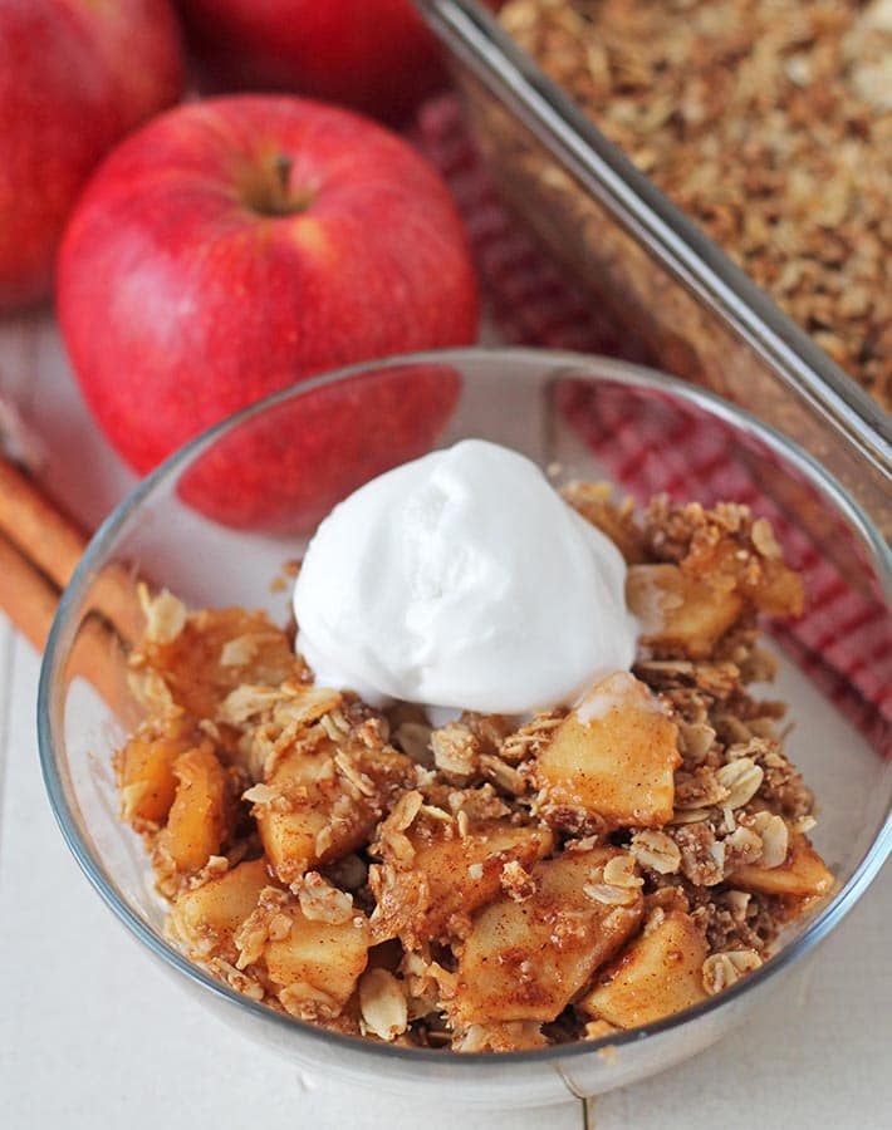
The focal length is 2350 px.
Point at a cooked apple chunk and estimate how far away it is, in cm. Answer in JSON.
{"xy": [547, 938], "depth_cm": 32.8}
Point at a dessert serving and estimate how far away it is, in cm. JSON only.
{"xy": [478, 762], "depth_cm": 34.9}
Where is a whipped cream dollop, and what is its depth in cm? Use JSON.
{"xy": [462, 588], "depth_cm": 35.2}
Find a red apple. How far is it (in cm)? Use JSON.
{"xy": [254, 269], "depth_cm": 40.9}
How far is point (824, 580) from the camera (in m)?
0.396
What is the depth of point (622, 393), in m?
0.414
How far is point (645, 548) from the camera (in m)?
0.386
